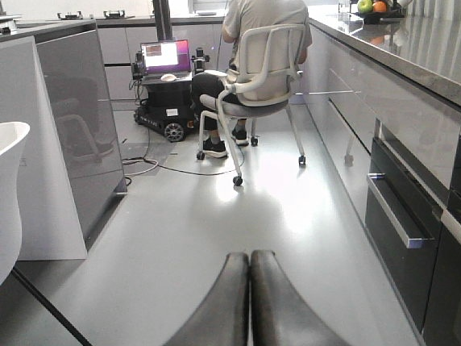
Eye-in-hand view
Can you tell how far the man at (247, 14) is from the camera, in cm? 206.1
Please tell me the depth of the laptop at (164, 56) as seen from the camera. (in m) 3.054
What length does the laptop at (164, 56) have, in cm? 35.0
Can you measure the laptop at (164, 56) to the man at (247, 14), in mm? 1185
